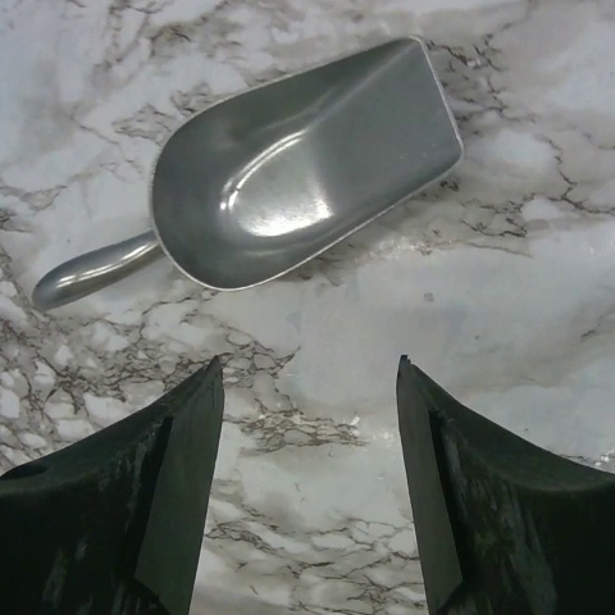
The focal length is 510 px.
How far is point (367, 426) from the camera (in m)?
0.25
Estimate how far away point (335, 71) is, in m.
0.20
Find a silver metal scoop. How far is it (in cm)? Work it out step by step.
Pixel: (291, 163)
Opposite edges: (199, 114), (279, 274)
Size in pixels = √((279 − 199)² + (274 − 114)²) = 179 px
Actual size ≈ 8.3 cm
Distance = focal length × actual size ÷ size in pixels = 510 × 8.3 ÷ 179 = 23.6 cm
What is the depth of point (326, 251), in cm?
24.7
